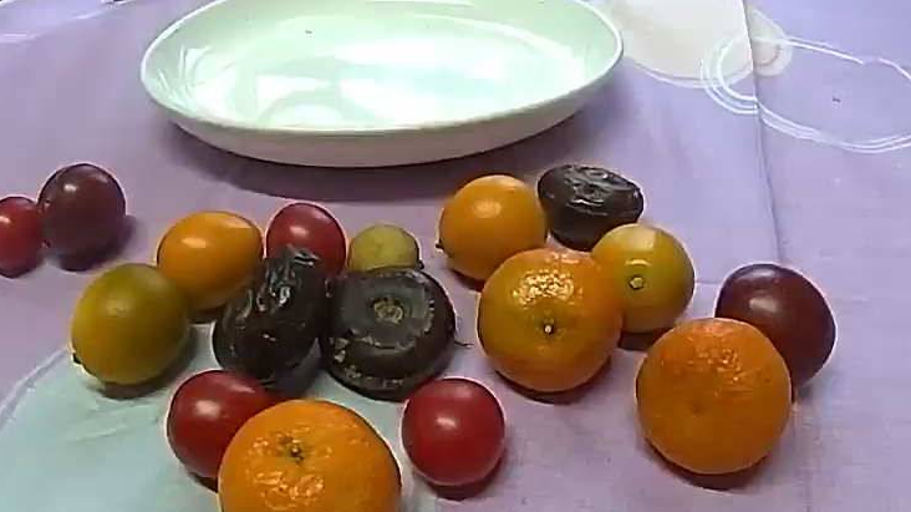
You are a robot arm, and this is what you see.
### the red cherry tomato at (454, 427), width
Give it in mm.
28mm.

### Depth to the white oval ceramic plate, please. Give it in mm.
410mm.

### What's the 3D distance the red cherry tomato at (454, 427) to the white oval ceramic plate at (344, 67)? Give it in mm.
285mm.

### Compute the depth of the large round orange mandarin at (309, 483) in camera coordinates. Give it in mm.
169mm.

